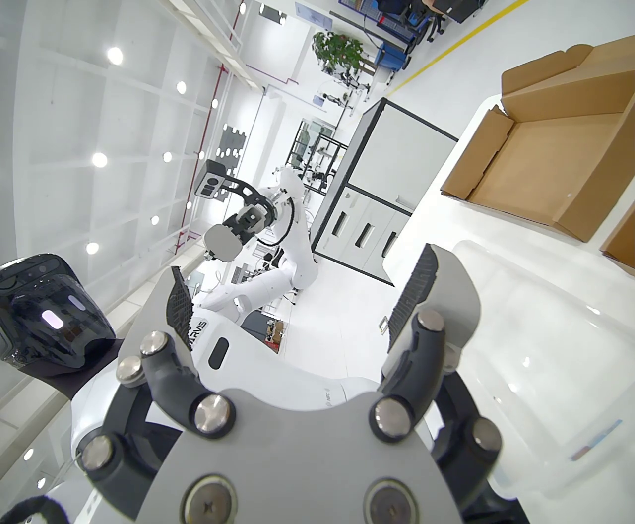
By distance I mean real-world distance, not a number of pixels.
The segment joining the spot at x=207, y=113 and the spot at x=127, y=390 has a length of 6258 mm.
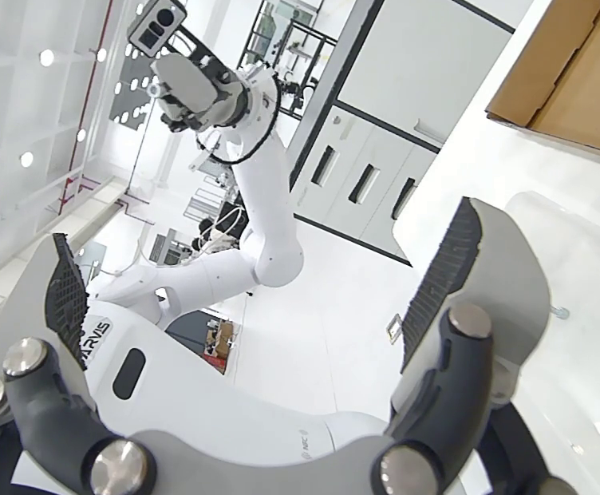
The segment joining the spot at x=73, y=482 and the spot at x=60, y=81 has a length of 5735 mm.
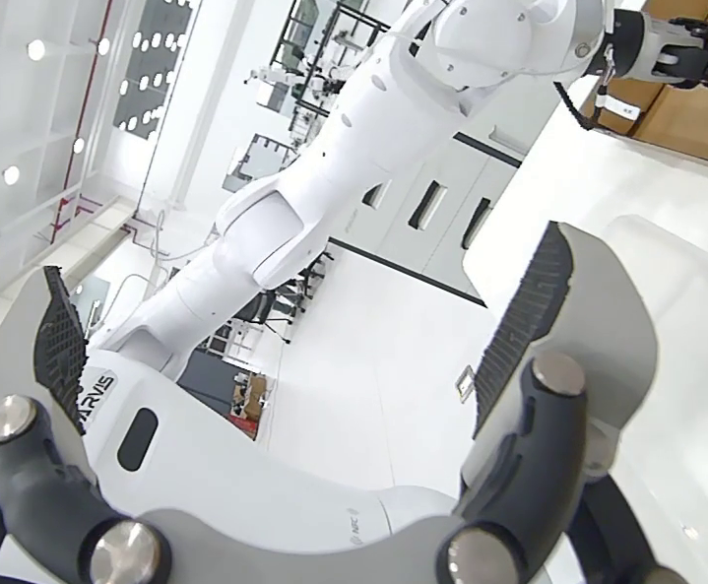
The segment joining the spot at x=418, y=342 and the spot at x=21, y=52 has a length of 4351 mm.
